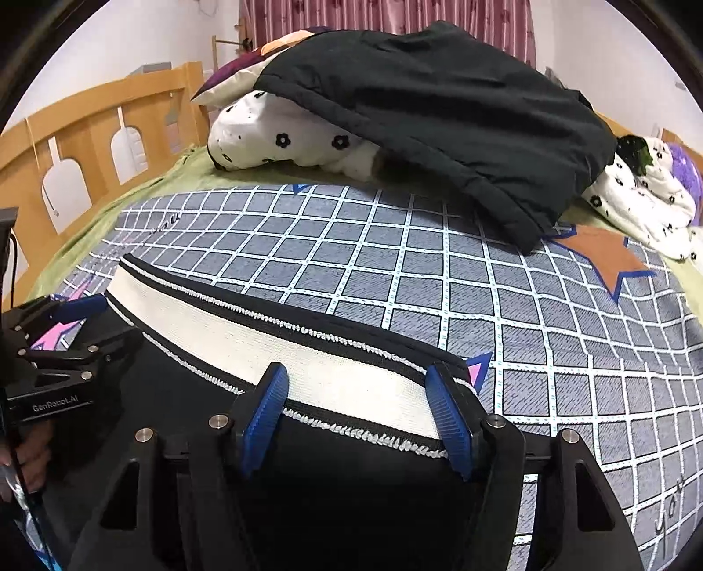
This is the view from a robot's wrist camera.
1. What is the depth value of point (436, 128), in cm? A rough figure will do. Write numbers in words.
twenty-four centimetres
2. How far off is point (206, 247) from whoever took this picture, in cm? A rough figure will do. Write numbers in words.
twenty-eight centimetres
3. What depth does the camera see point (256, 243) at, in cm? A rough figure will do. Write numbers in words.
twenty-eight centimetres
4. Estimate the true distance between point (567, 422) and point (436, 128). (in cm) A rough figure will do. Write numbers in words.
thirty centimetres
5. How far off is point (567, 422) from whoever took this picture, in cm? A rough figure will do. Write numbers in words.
twelve centimetres
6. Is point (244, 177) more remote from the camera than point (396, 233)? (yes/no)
yes
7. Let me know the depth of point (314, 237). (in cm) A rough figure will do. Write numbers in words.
twenty-eight centimetres
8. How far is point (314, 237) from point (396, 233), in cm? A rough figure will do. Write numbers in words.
nine centimetres
